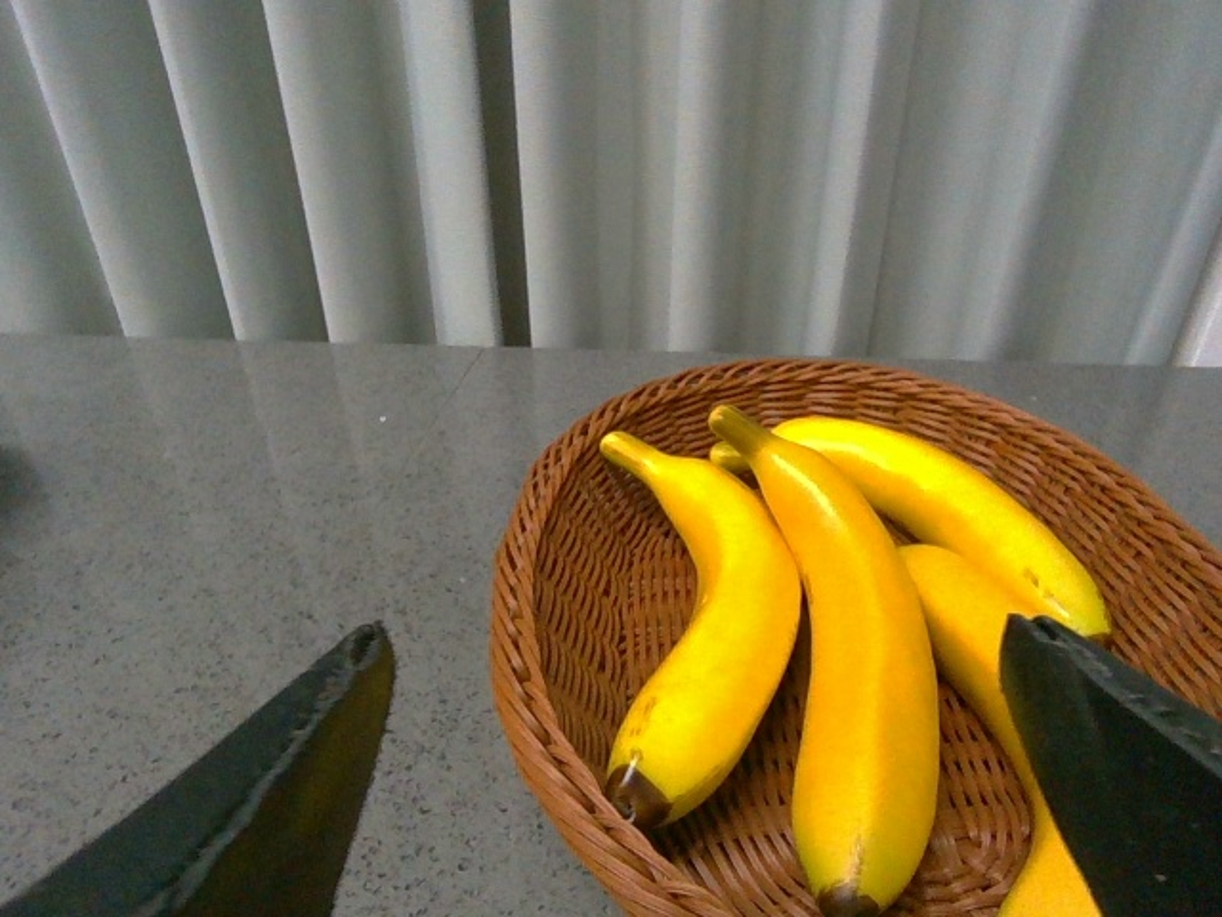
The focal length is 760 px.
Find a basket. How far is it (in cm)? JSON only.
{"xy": [592, 577], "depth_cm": 32.4}
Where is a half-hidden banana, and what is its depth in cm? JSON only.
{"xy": [909, 478], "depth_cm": 35.8}
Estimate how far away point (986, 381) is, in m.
0.577
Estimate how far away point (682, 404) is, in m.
0.402
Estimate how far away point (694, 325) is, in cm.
62.5
